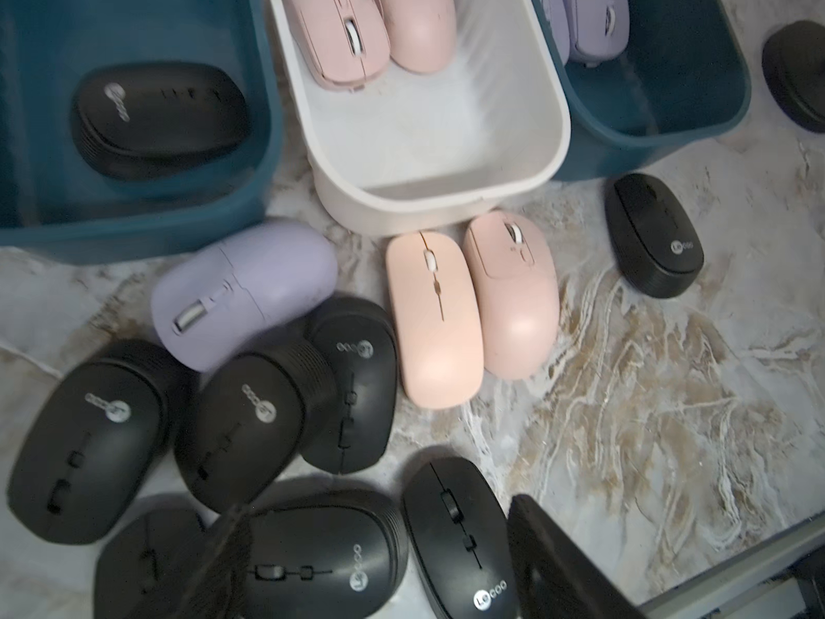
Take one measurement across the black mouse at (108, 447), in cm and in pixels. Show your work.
Physical size ≈ 5.7 cm
Edge pixels: (44, 405), (146, 472)
Apparent size = √((146 − 44)² + (472 − 405)²) = 122 px
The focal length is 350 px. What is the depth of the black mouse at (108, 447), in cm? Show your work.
Distance = focal length × physical size / apparent size = 350 × 5.7 / 122 = 16.4 cm
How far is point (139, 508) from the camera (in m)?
0.190
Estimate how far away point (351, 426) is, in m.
0.195
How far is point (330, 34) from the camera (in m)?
0.226
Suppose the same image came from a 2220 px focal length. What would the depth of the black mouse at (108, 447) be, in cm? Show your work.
Distance = focal length × physical size / apparent size = 2220 × 5.7 / 122 = 103.7 cm
